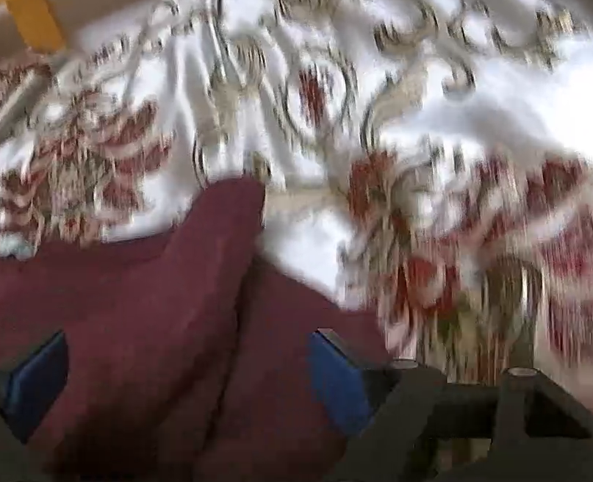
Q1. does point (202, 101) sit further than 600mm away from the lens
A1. nope

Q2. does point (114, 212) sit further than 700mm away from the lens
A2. nope

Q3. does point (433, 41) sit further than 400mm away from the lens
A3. nope

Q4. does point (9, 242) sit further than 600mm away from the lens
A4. nope

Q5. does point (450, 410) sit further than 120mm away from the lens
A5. nope

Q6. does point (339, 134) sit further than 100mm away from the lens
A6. yep

